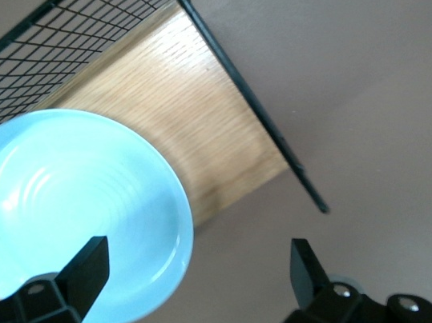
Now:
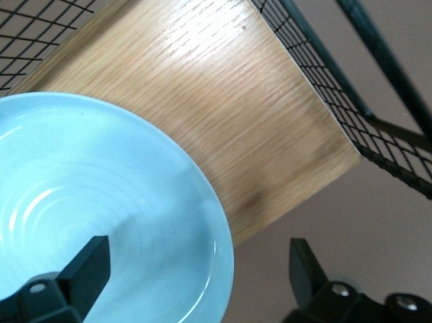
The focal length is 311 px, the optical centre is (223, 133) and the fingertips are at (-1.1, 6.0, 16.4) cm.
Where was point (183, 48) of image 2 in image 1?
[164, 81]
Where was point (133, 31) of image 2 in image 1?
[129, 67]
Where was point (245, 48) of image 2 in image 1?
[208, 83]
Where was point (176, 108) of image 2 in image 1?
[158, 122]
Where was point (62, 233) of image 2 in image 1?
[71, 208]
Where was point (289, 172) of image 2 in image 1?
[237, 172]
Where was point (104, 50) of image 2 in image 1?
[107, 79]
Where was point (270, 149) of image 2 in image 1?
[224, 155]
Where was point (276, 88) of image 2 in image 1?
[229, 112]
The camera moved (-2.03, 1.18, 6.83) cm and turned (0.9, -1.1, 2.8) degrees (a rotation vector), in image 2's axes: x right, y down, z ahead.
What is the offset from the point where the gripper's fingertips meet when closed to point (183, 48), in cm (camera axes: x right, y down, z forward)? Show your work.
Same point in image 1: (164, 81)
Lens distortion: small
With the camera's turn undone = (164, 81) rotated by (-0.9, 1.1, -2.8) degrees = (168, 89)
Parallax in y = 89 − 48 = 41 px
Pixels from centre = 89 − 133 = -44 px
Depth = (focal length × move down − pixels from centre × move ahead) ÷ parallax = (311 × 1.18 − (-44) × 6.83) ÷ 41 = (366.98 − (-300.52)) ÷ 41 = 667.5 ÷ 41 = 16.3 cm
Right of the camera = (x − centre x) × depth ÷ focal length = (183 − 223) × 16.3 ÷ 311 = -2.1 cm
Down from the camera = (y − centre y) × depth ÷ focal length = (48 − 133) × 16.3 ÷ 311 = -4.5 cm
From the fingertips = (right, down, depth) − fingertips = (-2.1, -4.5, 16.3) − (-1.1, 6.0, 16.4) = (-1.0, -10.5, -0.1) cm
Between the fingers? no
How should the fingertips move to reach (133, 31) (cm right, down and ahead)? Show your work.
Same point in image 1: (129, 67)
Lens distortion: small
With the camera's turn undone = (129, 67) rotated by (-0.9, 1.1, -2.8) degrees = (133, 77)
Parallax in y = 77 − 31 = 46 px
Pixels from centre = 77 − 133 = -56 px
Depth = (focal length × move down − pixels from centre × move ahead) ÷ parallax = (311 × 1.18 − (-56) × 6.83) ÷ 46 = (366.98 − (-382.48)) ÷ 46 = 749.46 ÷ 46 = 16.3 cm
Right of the camera = (x − centre x) × depth ÷ focal length = (133 − 223) × 16.3 ÷ 311 = -4.7 cm
Down from the camera = (y − centre y) × depth ÷ focal length = (31 − 133) × 16.3 ÷ 311 = -5.3 cm
From the fingertips = (right, down, depth) − fingertips = (-4.7, -5.3, 16.3) − (-1.1, 6.0, 16.4) = (-3.6, -11.3, -0.1) cm
Between the fingers? no
